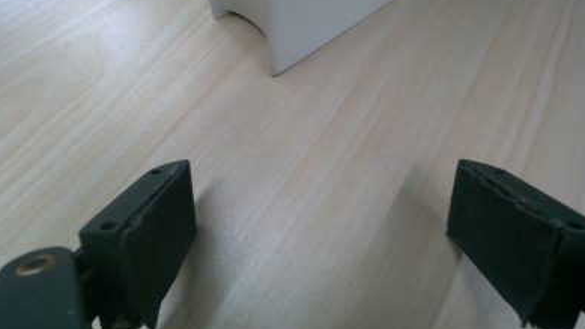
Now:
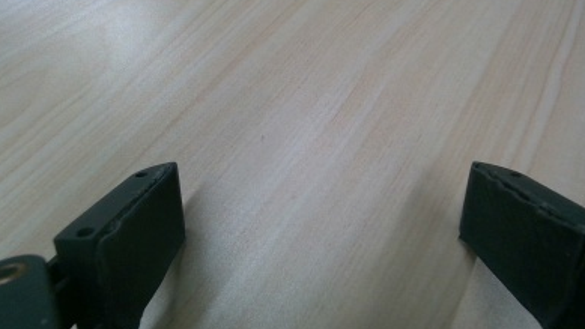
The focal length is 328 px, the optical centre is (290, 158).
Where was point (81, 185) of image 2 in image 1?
[83, 195]
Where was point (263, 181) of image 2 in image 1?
[265, 185]
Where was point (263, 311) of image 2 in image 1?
[269, 315]
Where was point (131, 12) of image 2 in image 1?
[125, 18]
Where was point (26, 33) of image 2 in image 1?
[19, 42]
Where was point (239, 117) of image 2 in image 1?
[238, 122]
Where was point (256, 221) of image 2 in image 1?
[259, 226]
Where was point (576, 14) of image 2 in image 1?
[568, 10]
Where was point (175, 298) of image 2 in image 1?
[181, 305]
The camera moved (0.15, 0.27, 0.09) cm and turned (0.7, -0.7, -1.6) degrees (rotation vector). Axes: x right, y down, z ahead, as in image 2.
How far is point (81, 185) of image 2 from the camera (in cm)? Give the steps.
Same point in image 1: (83, 195)
Lens distortion: small
Without the rotation = (83, 195) rotated by (-0.7, 0.7, 1.6) degrees = (87, 193)
Shift in y = 193 - 185 = 8 px, too small to triangulate
Estimated depth ≈ 10.9 cm
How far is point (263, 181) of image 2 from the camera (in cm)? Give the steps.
Same point in image 1: (265, 185)
Lens distortion: small
Without the rotation = (265, 185) rotated by (-0.7, 0.7, 1.6) degrees = (268, 188)
Shift in y = 188 - 181 = 7 px, too small to triangulate
Estimated depth ≈ 11.0 cm
